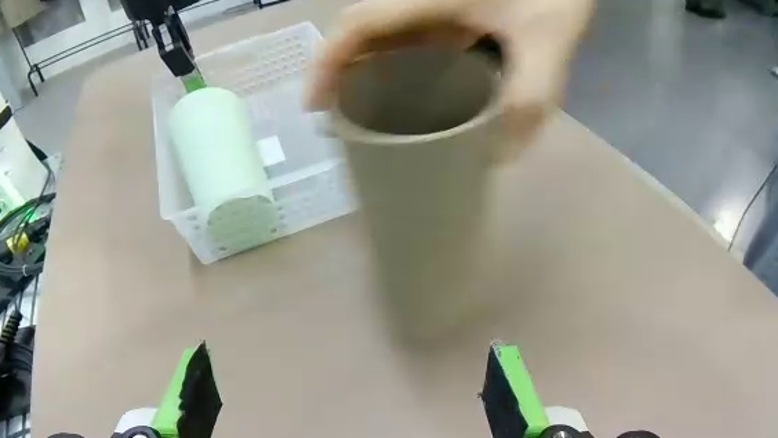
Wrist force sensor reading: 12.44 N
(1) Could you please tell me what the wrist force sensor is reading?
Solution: The wrist force sensor is reading 12.44 N.
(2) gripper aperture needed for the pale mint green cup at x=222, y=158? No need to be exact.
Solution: Just about 0.07 m.
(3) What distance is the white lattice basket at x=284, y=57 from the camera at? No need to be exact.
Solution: Close to 0.62 m.
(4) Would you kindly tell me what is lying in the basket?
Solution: A pale green cylindrical object is lying in the basket.
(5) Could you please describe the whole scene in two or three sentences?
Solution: A hand holds a tall, brownish cup-like container, blurred by motion, above a tan tabletop. Behind it, a pale green cylindrical object lies in a translucent white basket, with another gripper reaching towards it. Two green and black gripper fingers show at the bottom edge, and a grey floor is visible beyond the table.
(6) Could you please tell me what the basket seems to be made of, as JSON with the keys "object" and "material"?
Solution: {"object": "basket", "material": "plastic"}
